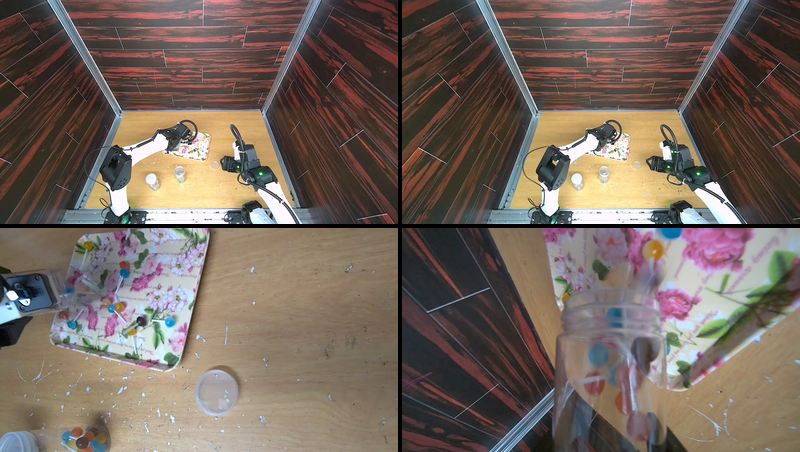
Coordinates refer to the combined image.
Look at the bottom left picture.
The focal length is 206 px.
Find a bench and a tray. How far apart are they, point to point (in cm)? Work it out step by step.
Bench: at (346, 347), depth ≈ 22.2 cm
Tray: at (187, 283), depth ≈ 31.1 cm
Offset across the image ≈ 20.1 cm
Depth offset = 31.1 - 22.2 = 8.9 cm
Total distance = √(offset across the image² + depth offset²) = √(20.1² + 8.9²) = 22.0 cm
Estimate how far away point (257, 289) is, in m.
0.270
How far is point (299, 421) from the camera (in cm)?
22.8
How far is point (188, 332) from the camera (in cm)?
30.0
